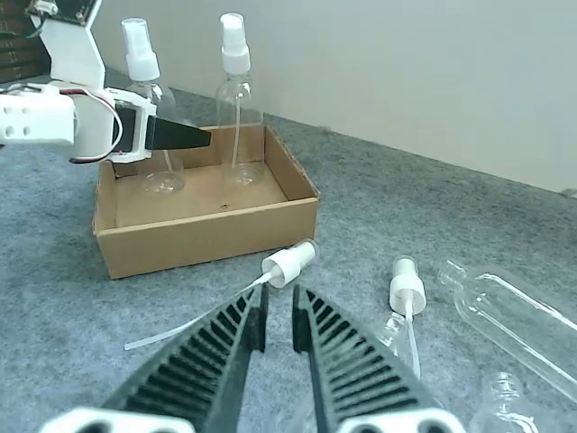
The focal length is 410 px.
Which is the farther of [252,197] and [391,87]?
[391,87]

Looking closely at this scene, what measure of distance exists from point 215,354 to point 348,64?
0.418 m

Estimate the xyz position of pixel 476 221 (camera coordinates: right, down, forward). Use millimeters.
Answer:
(157, 4, 360)

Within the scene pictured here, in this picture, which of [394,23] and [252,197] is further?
[394,23]

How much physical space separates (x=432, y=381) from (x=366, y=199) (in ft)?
0.609

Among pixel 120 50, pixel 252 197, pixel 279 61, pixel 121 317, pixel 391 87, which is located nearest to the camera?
pixel 121 317

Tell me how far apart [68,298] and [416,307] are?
22.8cm

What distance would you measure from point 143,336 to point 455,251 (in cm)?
23.7

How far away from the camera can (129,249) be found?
26.9cm

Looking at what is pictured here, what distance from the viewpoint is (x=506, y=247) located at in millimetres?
331

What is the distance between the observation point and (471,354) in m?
0.247

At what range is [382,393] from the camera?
0.085 m

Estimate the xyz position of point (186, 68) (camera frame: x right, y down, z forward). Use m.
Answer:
(-0.160, -0.212, 0.580)

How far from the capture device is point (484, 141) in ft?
1.375

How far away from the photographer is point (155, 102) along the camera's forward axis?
0.326 metres

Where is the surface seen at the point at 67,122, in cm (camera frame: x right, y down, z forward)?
(-12.4, -5.1, 21.8)

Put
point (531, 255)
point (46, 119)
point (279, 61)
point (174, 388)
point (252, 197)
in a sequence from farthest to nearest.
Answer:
point (279, 61)
point (252, 197)
point (531, 255)
point (46, 119)
point (174, 388)

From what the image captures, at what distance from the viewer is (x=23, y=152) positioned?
1.404 feet

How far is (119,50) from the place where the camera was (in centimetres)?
63.3

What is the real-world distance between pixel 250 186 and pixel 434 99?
0.212 meters

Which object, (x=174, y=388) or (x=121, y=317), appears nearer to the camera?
(x=174, y=388)

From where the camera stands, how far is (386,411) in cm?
8.0

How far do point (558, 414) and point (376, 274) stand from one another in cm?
13.3
